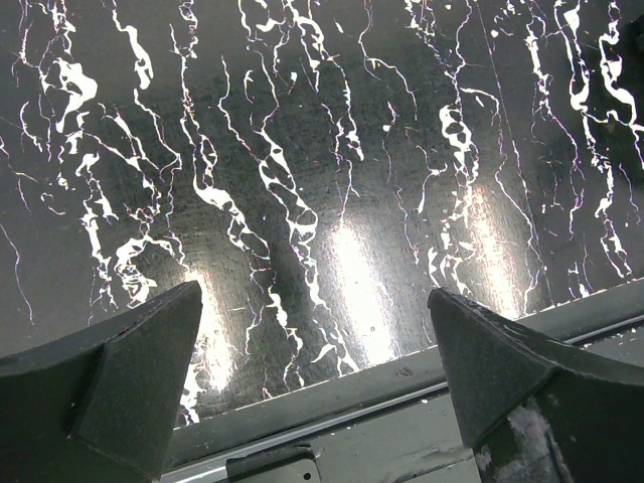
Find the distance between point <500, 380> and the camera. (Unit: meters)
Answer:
0.096 m
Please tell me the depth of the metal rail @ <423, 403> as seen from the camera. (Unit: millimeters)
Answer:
341 mm
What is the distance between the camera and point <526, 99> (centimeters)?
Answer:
35.6 cm
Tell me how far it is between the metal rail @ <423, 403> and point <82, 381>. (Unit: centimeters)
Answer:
31.9 cm
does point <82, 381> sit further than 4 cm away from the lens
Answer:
yep
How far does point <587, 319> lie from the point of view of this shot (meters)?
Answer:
0.369 m
